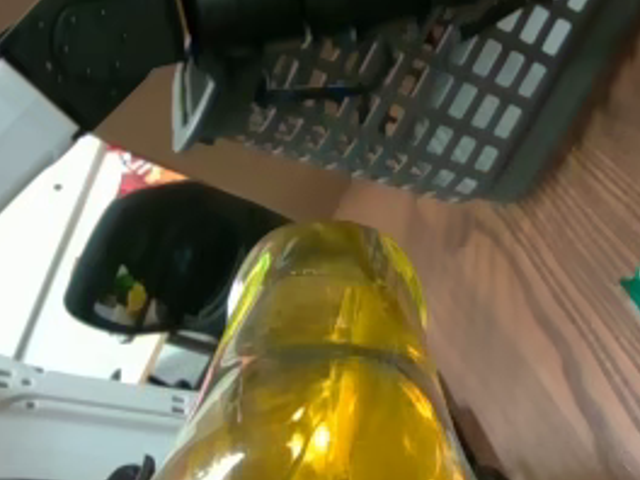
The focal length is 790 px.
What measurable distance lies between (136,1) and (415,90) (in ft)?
0.900

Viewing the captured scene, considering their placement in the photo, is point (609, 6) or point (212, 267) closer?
point (609, 6)

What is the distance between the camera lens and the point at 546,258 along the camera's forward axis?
592mm

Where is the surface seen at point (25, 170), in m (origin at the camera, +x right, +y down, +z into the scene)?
(-0.140, -0.033, 0.370)

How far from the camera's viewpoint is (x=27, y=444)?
43.5 cm

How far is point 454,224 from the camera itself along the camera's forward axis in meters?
0.739

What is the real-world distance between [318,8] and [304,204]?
0.684m

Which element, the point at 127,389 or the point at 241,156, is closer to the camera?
the point at 127,389

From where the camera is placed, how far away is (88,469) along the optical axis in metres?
0.450

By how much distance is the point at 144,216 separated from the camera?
1654 millimetres

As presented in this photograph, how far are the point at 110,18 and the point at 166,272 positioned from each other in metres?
1.472

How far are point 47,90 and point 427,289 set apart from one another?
463mm

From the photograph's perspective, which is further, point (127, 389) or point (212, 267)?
point (212, 267)

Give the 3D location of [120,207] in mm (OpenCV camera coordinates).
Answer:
(-407, -67, 1594)

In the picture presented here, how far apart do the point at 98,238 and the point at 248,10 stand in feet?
4.374

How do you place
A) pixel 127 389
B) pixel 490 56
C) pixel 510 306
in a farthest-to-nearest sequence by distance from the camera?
pixel 510 306, pixel 490 56, pixel 127 389

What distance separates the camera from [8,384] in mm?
448

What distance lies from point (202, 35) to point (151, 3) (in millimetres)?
27

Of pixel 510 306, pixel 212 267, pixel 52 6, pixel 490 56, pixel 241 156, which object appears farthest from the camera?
pixel 212 267

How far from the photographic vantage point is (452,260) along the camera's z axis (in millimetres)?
721

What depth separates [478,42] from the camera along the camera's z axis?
1.860ft

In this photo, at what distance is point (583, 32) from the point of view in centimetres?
58.6

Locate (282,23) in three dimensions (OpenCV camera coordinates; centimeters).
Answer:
(-1.7, -10.0, 36.0)
